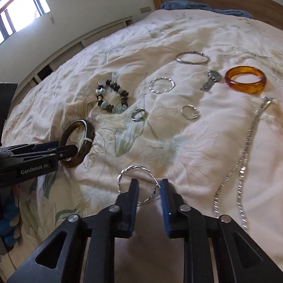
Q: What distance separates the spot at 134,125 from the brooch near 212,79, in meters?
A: That's roughly 0.15 m.
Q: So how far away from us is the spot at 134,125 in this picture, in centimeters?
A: The spot at 134,125 sits about 16 cm away.
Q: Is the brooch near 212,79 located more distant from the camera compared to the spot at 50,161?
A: Yes.
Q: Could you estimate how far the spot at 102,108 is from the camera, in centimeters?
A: Roughly 19 cm from the viewpoint.
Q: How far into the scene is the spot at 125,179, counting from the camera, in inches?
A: The camera is 5 in from the spot at 125,179.
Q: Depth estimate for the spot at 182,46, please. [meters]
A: About 0.24 m.
